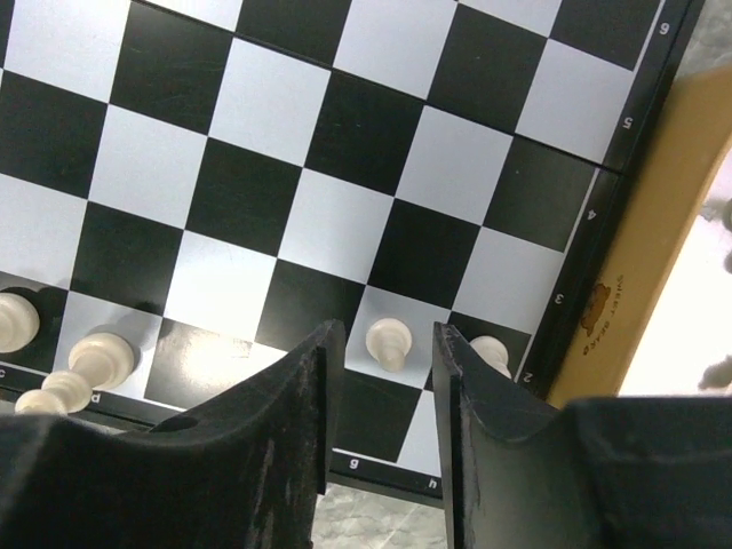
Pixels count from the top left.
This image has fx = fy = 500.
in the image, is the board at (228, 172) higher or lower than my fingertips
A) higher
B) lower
A
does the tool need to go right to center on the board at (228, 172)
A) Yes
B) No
B
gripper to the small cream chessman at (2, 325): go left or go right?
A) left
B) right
A
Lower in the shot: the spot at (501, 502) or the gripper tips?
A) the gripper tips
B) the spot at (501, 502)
B
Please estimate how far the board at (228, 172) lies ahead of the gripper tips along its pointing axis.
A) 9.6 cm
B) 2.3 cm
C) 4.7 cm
C
